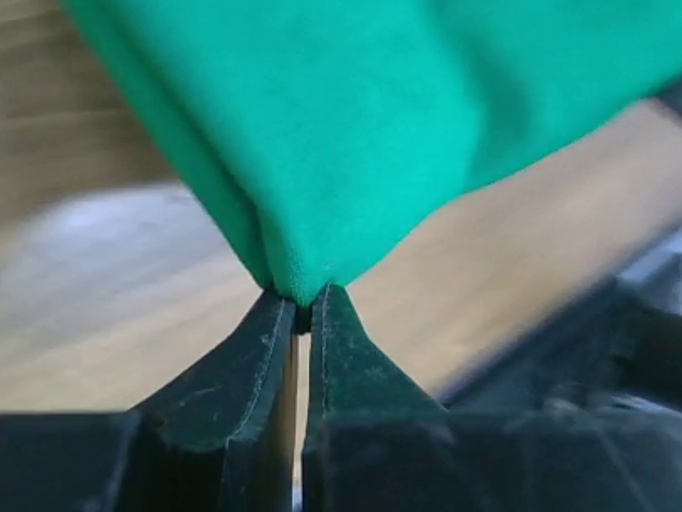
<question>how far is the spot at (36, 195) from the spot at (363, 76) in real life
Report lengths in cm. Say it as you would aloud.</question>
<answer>eleven centimetres</answer>
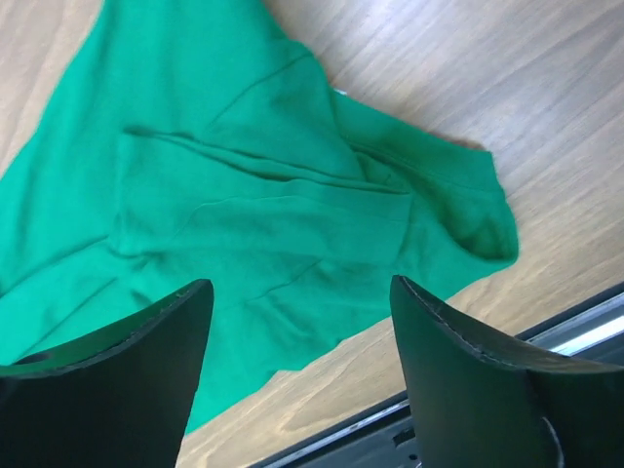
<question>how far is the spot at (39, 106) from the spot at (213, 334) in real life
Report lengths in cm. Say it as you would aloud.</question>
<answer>nineteen centimetres</answer>
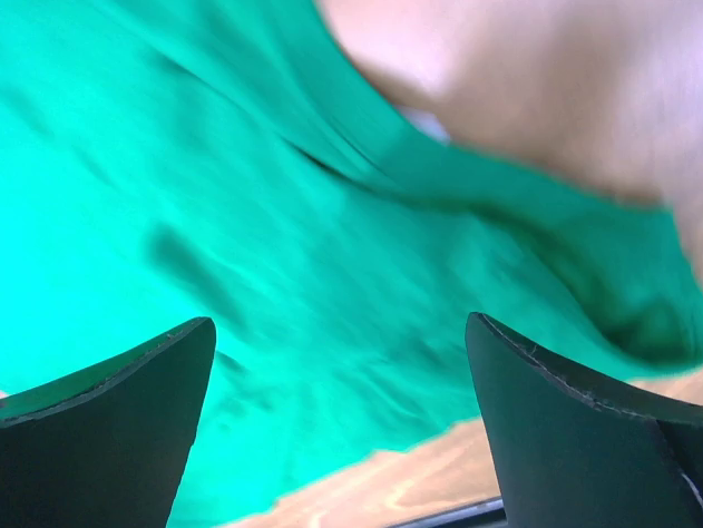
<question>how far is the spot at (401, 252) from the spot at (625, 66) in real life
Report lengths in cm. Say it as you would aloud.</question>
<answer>eleven centimetres</answer>
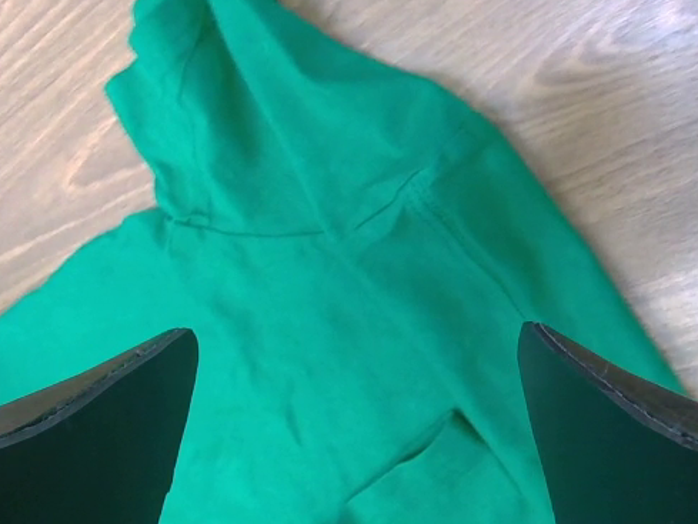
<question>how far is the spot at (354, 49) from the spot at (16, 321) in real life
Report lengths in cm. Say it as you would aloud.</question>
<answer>twenty-eight centimetres</answer>
